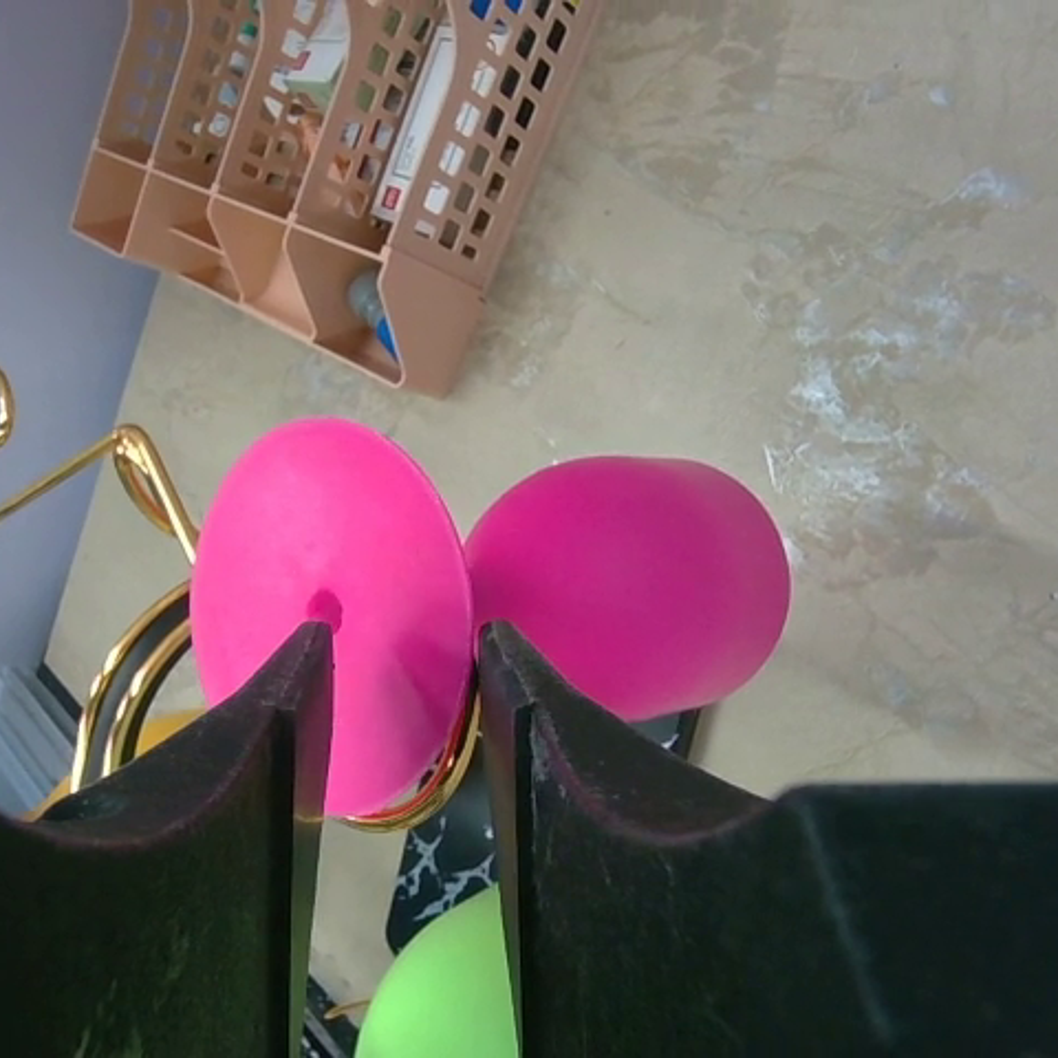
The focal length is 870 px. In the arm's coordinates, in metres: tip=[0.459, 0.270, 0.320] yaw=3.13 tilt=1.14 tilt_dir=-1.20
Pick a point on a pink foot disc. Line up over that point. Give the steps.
Pink foot disc: at (329, 563)
Where the gripper would land: (425, 632)
Offset right in the picture ~ -0.021 m
Offset up in the picture ~ 0.013 m
Picture right, in the arm's axes = (cos(yaw), sin(yaw)) = (cos(3.13), sin(3.13)) = (-1.000, 0.012)
Picture up, in the arm's axes = (-sin(yaw), cos(yaw)) = (-0.012, -1.000)
Move = offset right * picture right + offset up * picture up = -0.021 * (-1.000, 0.012) + 0.013 * (-0.012, -1.000) = (0.021, -0.013) m
Target = tip + move = (0.459, 0.270) + (0.021, -0.013) = (0.480, 0.257) m
Distance to move = sqrt(0.021**2 + (-0.013)**2) = 0.025 m
Lined up before the move (within 0.02 m)? 0.025 >= 0.02, so no
